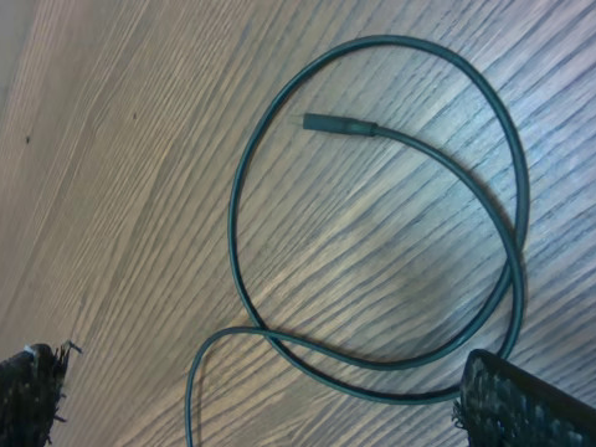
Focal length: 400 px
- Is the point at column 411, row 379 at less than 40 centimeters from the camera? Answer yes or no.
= yes
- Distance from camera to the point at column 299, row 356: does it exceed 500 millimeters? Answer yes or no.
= no
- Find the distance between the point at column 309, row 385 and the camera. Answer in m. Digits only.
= 0.225
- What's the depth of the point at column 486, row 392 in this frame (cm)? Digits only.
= 8.8
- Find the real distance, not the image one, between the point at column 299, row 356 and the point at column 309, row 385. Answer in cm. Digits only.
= 1.6
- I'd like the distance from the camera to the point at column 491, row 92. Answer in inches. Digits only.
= 6.6
